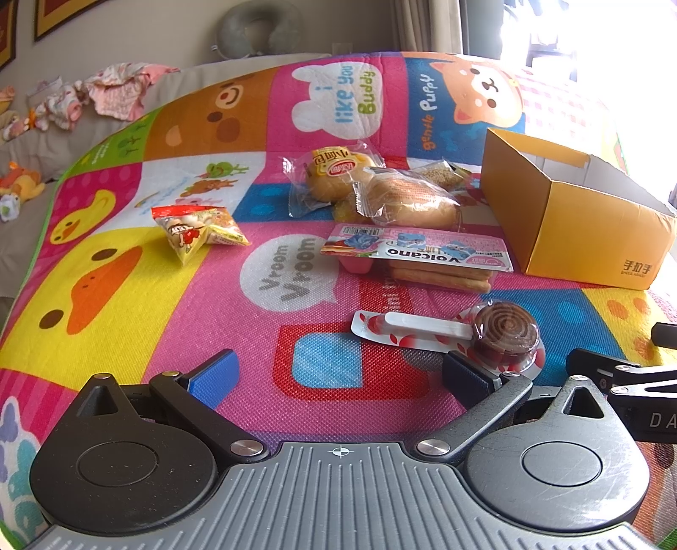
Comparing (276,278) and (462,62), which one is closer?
(276,278)

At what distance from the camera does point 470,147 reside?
42.8cm

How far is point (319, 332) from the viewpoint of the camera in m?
0.177

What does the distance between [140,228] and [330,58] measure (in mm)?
390

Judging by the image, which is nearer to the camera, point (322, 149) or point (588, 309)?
point (588, 309)

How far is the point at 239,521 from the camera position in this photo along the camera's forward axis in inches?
1.54

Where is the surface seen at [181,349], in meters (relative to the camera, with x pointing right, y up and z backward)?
(-0.090, -0.039, -0.159)

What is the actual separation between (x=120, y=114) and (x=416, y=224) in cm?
124.2

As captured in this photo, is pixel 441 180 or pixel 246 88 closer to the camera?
pixel 441 180

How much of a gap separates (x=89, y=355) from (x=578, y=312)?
0.337 meters

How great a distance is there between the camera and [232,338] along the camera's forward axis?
6.67 inches

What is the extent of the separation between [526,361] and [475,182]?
303 millimetres

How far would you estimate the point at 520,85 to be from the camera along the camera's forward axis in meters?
0.412

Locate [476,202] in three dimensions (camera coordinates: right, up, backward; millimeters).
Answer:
(155, 89, -332)

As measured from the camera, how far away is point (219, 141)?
41.1cm

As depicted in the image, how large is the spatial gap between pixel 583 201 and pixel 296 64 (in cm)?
45.6

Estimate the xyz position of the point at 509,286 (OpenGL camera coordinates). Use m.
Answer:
(0.125, -0.005, -0.212)

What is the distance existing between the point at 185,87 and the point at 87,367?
1113 mm

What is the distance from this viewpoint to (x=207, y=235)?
230 millimetres

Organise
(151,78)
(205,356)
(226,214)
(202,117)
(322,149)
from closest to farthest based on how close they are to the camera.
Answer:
(205,356) < (226,214) < (322,149) < (202,117) < (151,78)

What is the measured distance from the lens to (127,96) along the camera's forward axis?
0.835 meters

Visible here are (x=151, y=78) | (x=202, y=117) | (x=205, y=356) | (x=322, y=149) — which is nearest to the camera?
(x=205, y=356)

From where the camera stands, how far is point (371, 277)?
21.8 centimetres
